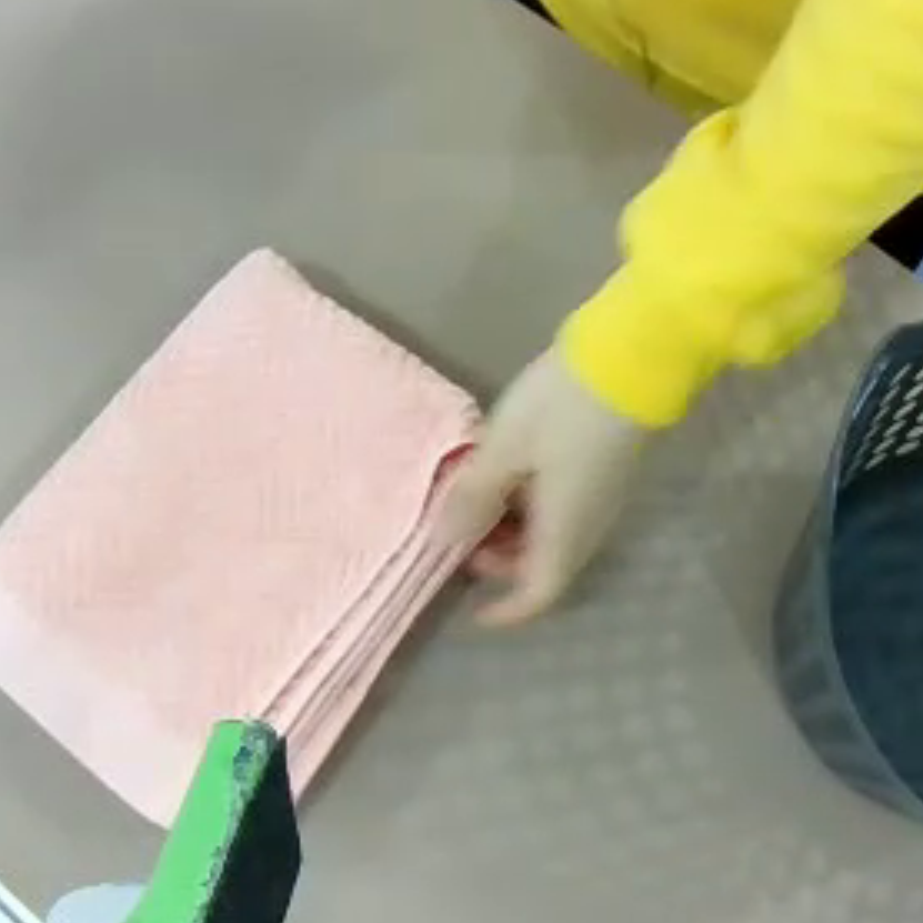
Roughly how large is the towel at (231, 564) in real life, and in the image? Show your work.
True size ≈ 25.7 cm
Edge pixels: (72, 751), (408, 358)
Size in the image = √((408 - 72)² + (751 - 358)²) = 517 px
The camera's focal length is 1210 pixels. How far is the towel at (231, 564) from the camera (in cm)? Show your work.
Distance = focal length · true size / size in the image = 1210 · 25.7 / 517 = 60.1 cm
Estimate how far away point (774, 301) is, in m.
0.50
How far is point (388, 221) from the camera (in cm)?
69.5
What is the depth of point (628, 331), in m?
0.51
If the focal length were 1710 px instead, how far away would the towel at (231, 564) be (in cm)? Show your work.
Distance = focal length · true size / size in the image = 1710 · 25.7 / 517 = 85.0 cm
